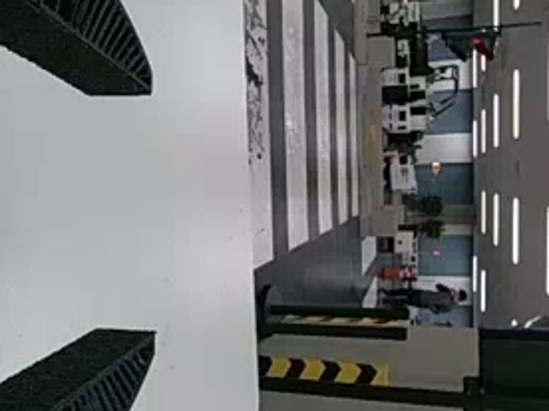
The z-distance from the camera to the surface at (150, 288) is 41 cm.
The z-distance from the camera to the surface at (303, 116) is 359 cm.
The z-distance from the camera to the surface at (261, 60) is 272 cm.
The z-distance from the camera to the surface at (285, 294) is 311 cm.
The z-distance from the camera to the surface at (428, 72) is 955 cm.
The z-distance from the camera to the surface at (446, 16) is 1019 cm.
